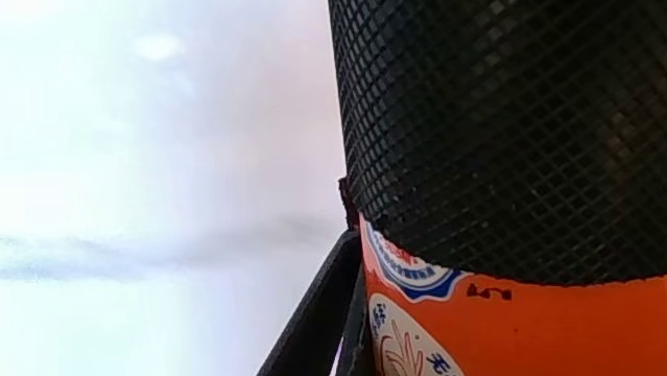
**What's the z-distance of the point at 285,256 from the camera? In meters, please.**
0.413 meters.

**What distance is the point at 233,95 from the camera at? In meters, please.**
0.352 meters.

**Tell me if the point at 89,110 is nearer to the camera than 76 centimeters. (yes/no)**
Yes.

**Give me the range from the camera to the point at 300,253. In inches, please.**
16.2 inches.

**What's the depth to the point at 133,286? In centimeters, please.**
41.6 centimeters.

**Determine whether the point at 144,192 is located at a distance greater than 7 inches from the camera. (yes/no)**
Yes.

